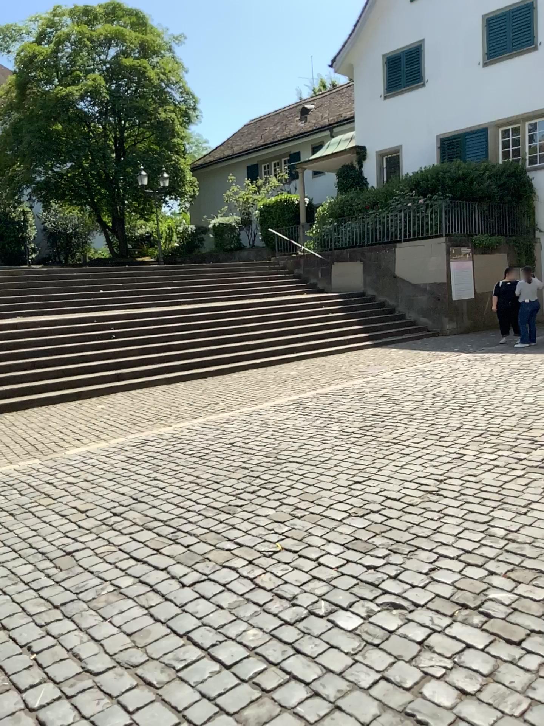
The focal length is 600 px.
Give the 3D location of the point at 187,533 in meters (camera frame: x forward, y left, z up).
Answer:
(3.90, 0.56, -1.12)

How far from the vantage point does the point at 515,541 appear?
11.0 ft

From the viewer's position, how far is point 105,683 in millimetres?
2395

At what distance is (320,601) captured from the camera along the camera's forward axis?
9.42 ft

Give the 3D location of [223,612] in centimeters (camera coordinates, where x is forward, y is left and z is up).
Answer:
(284, 23, -119)

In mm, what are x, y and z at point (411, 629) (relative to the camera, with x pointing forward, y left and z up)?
(2578, -591, -1153)

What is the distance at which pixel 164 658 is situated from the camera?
252cm

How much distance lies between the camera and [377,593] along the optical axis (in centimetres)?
292

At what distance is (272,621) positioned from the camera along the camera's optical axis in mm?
2730

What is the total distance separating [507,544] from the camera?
3318mm

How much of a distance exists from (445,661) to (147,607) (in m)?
1.42

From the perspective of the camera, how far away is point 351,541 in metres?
3.55

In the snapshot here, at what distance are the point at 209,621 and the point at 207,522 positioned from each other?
4.28 ft

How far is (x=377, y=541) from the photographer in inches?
139
